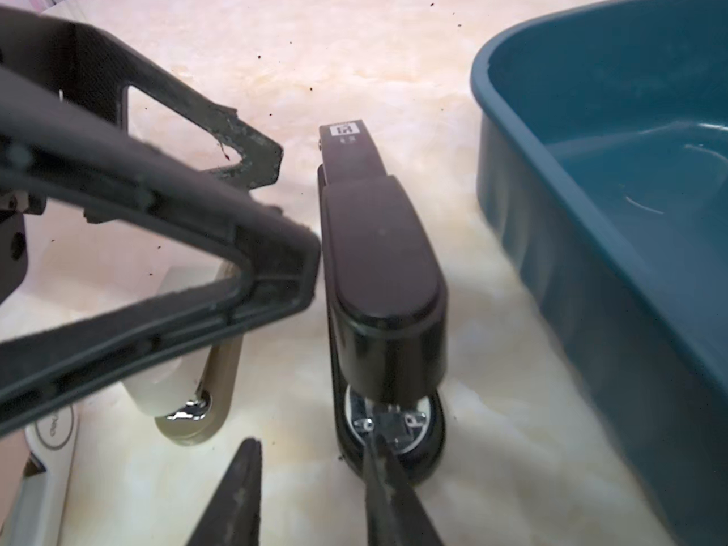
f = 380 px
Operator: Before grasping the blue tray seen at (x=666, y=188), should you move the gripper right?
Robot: yes
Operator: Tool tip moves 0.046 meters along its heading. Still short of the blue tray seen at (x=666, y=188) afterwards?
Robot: yes
